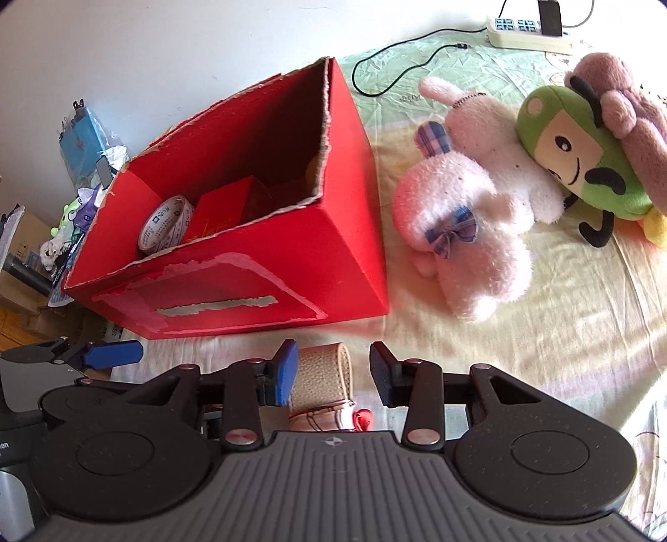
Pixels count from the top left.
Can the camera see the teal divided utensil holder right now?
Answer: no
Locate the bedsheet with one point.
Answer: (562, 333)
